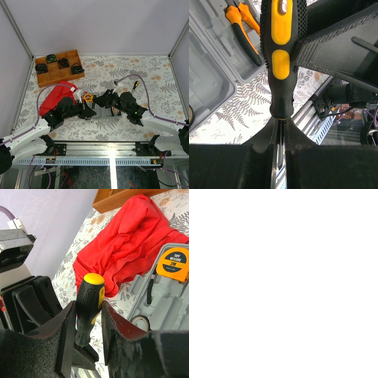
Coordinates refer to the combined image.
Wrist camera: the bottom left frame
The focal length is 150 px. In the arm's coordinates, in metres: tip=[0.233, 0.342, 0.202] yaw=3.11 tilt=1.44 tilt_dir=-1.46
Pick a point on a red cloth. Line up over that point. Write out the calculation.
Red cloth: at (131, 240)
Going straight down, the gripper lands at: (88, 304)
Offset right in the image ≈ -0.031 m (measured in the arm's xy plane; from this camera angle, the point appears right of the landing spot)
Offset up in the image ≈ 0.223 m
Image right, in the arm's axes = (cos(yaw), sin(yaw)) = (cos(3.11), sin(3.11)) = (-1.000, 0.032)
Image up, in the arm's axes = (-sin(yaw), cos(yaw)) = (-0.032, -1.000)
Move = offset right × image right + offset up × image up = -0.031 × (-1.000, 0.032) + 0.223 × (-0.032, -1.000) = (0.024, -0.224) m
Goal = tip + move = (0.233, 0.342) + (0.024, -0.224) = (0.257, 0.118) m
Length of the move = √(0.024² + (-0.224)²) = 0.225 m
Already lined up (within 0.02 m)? 0.225 ≥ 0.02, so no
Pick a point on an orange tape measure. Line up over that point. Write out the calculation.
Orange tape measure: at (176, 264)
Going straight down, the gripper lands at: (88, 304)
Offset right in the image ≈ 0.046 m
Offset up in the image ≈ 0.107 m
Image right, in the arm's axes = (cos(yaw), sin(yaw)) = (cos(3.11), sin(3.11)) = (-1.000, 0.032)
Image up, in the arm's axes = (-sin(yaw), cos(yaw)) = (-0.032, -1.000)
Move = offset right × image right + offset up × image up = 0.046 × (-1.000, 0.032) + 0.107 × (-0.032, -1.000) = (-0.049, -0.106) m
Goal = tip + move = (0.233, 0.342) + (-0.049, -0.106) = (0.184, 0.236) m
Length of the move = √((-0.049)² + (-0.106)²) = 0.117 m
Already lined up (within 0.02 m)? 0.117 ≥ 0.02, so no
